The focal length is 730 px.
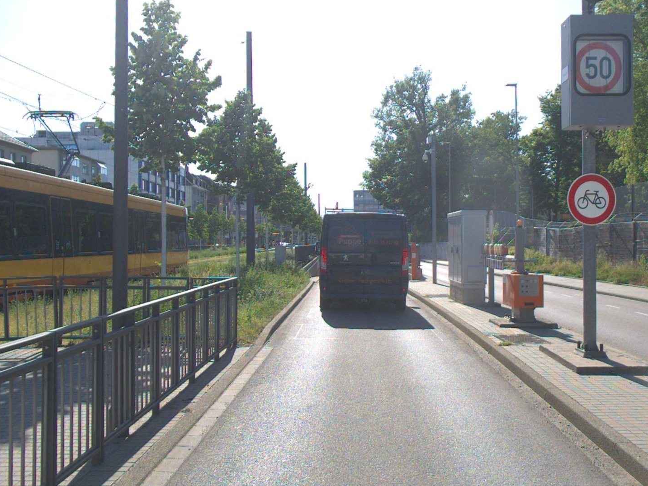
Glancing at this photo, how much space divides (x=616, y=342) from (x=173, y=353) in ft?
20.9

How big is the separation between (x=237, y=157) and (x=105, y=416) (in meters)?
18.7

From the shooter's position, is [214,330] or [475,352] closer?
[214,330]

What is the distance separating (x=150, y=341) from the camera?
609 cm

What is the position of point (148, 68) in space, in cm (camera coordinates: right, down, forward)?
(-313, -298, 1335)

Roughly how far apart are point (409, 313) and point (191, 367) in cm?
840

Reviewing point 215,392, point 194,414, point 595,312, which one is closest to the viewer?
point 194,414

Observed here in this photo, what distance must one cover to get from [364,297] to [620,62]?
8494 mm

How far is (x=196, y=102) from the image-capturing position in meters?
13.9

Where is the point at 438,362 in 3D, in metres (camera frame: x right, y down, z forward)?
(1.44, 1.44, 9.15)

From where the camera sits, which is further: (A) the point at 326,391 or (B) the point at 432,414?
(A) the point at 326,391

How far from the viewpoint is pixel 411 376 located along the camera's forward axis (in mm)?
8267

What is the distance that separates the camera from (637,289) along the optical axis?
22.5 m

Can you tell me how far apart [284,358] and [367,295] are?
638 centimetres

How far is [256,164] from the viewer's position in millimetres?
24081

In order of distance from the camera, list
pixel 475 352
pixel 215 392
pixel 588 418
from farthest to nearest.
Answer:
pixel 475 352, pixel 215 392, pixel 588 418

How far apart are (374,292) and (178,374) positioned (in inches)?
356

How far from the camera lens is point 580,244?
116 ft

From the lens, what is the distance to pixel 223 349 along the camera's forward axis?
9.91m

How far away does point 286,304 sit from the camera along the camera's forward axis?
16.1 meters

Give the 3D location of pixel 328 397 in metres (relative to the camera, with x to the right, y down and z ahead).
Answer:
(0.05, 1.42, 7.06)

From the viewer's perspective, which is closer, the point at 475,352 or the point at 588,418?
the point at 588,418

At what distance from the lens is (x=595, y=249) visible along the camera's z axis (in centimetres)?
3175
